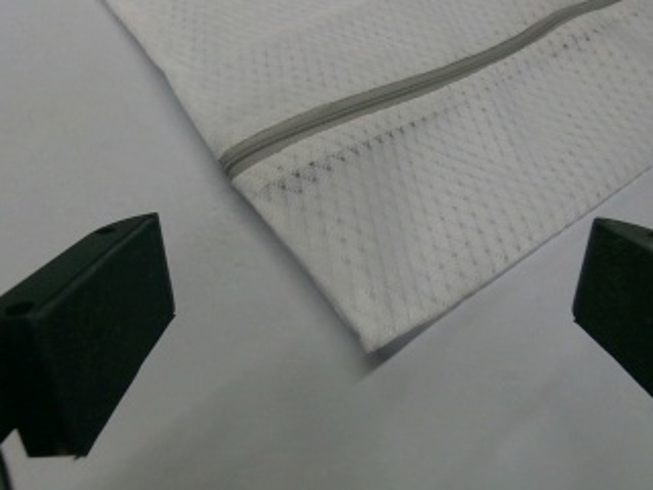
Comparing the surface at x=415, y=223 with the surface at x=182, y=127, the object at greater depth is the surface at x=182, y=127.
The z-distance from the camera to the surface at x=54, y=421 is 3 inches.
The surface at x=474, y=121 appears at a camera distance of 7 inches.
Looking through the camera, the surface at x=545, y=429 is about 5 inches away.
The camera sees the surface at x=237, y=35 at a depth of 9 inches.
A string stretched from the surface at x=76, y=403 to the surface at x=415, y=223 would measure 5 inches.
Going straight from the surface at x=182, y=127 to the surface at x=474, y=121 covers 5 inches.
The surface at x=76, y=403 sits 3 inches from the camera.
